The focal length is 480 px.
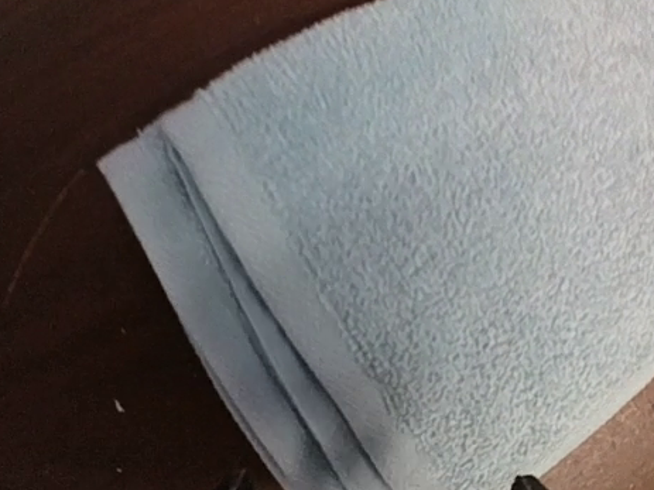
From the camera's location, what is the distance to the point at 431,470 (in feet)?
0.42

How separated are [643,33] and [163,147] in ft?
0.58

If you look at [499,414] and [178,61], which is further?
[178,61]

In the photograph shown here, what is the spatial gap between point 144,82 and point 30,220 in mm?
61

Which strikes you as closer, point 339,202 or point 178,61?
point 339,202

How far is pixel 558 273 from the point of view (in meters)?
0.13

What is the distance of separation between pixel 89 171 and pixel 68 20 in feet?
0.21

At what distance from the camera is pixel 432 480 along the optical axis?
0.13 meters

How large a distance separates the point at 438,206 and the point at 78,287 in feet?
0.38

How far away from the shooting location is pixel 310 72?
134mm

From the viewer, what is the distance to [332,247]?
129 millimetres

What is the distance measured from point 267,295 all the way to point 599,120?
0.12 metres

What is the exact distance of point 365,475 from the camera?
0.12m

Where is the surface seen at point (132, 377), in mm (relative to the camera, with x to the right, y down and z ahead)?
(-62, 41, 137)

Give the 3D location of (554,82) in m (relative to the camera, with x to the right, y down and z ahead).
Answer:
(0.074, -0.054, 0.138)

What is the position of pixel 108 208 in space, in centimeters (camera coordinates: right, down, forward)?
(-7.1, -1.2, 14.4)

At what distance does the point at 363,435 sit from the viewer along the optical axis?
126 millimetres

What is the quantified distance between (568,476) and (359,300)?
98mm

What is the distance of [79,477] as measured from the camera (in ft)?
0.43

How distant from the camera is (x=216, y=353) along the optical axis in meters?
0.13
